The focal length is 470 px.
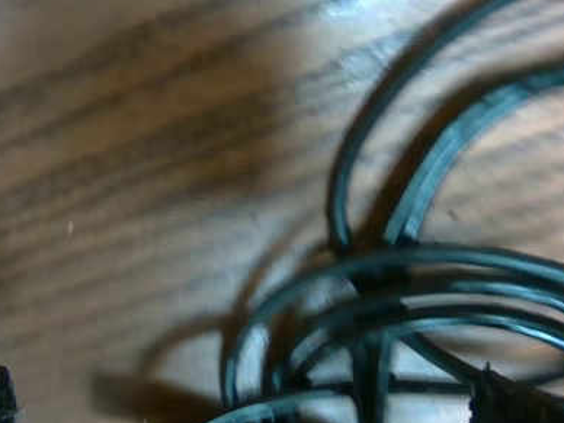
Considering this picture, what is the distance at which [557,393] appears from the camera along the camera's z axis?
128 millimetres

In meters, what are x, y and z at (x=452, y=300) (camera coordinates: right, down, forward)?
(0.040, 0.021, 0.114)

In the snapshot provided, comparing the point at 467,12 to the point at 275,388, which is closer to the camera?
the point at 467,12

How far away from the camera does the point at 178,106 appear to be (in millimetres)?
95

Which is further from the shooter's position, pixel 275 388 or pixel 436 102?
pixel 275 388

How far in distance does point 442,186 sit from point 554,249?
0.033 meters

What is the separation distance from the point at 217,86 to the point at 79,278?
0.178 ft

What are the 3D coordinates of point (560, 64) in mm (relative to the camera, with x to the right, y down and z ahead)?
(55, -29, 99)

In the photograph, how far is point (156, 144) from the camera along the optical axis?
0.097 m

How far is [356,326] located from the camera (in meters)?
0.113

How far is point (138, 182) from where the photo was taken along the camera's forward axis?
0.100 metres

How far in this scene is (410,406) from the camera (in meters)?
0.126

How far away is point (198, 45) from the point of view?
9.2 centimetres

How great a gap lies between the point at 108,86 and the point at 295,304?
6.4 cm

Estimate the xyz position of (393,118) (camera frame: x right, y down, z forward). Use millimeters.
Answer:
(23, -19, 100)

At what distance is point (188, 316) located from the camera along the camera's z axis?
112 mm

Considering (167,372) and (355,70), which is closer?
(355,70)

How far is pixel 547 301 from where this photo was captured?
0.112m

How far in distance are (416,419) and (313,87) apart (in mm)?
92

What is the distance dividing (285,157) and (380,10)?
0.033 m
